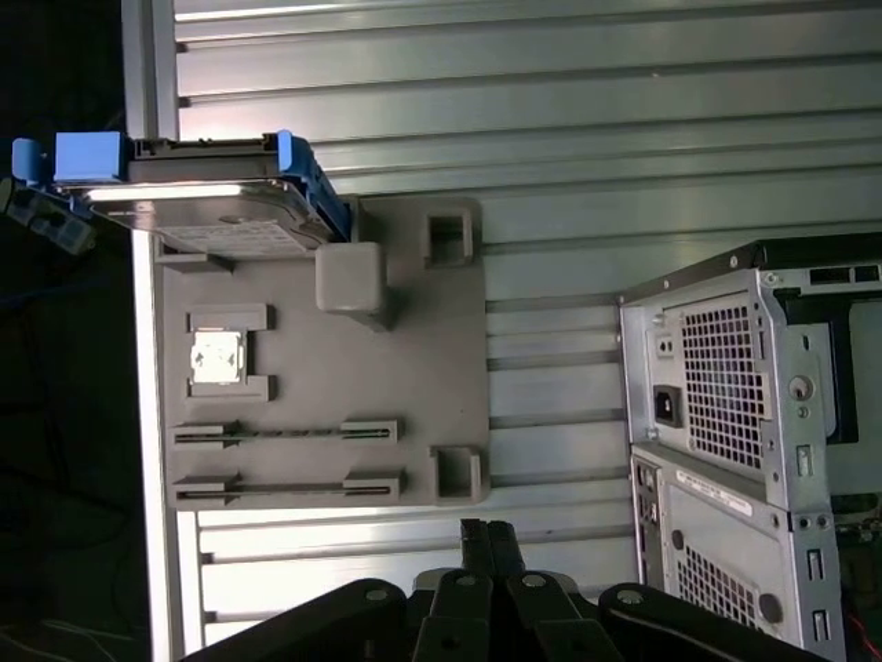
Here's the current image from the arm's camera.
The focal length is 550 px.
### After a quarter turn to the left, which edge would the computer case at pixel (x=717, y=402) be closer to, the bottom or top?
top

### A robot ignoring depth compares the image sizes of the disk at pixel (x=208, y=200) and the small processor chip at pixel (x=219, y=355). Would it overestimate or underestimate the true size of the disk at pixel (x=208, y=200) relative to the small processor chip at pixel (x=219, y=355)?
overestimate

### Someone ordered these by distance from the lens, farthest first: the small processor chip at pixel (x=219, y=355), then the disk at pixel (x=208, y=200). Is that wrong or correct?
correct

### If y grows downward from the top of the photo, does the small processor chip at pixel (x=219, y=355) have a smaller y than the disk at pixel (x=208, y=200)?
no

